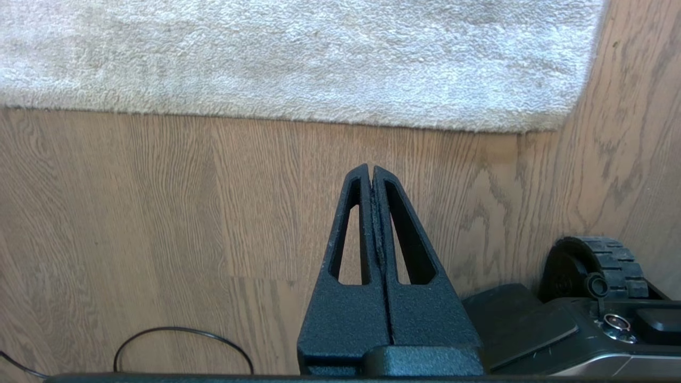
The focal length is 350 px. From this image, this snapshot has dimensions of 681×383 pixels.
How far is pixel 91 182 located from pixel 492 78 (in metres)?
0.608

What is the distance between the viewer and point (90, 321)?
2.192 ft

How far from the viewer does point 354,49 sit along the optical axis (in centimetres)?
43.5

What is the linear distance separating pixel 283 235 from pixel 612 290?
45.0cm

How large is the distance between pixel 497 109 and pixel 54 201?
2.271ft

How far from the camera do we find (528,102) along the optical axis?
432mm

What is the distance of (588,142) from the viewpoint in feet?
1.562

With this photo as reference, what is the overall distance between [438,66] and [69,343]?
857mm

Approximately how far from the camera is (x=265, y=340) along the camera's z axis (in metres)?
0.660

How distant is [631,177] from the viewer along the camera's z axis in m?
0.493

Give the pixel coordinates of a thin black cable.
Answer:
(180,329)

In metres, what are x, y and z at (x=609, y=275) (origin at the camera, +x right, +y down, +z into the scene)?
(0.331, 0.097, 0.422)

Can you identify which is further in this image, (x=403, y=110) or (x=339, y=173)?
(x=339, y=173)

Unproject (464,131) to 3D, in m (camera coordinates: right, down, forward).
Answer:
(0.171, -0.090, 0.479)

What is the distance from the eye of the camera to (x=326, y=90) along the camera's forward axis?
45.5 cm

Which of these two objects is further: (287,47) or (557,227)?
(557,227)

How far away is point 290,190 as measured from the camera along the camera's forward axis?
20.79 inches
